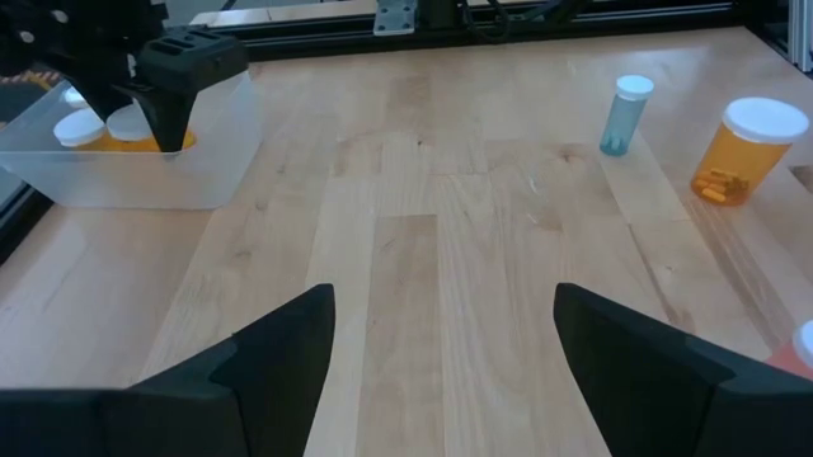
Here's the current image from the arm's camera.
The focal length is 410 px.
**Question:** What vertical correction in the tool frame aligns the tool tip with the small pink bottle (centimetres)? Number only. Count down as positive.
**Answer:** 5.9

**Question:** To point the jaws dead-on at the round white cap seen at [764, 119], how much should they move horizontally and vertically in the tool frame (centimetres)? Number only. Use signs: + is right and down.
**Answer:** (21.9, -3.4)

**Question:** Given the gripper's current pointing direction, how far ahead of the fingertips is the small pink bottle (centimetres)? Number only.
**Answer:** 5.4

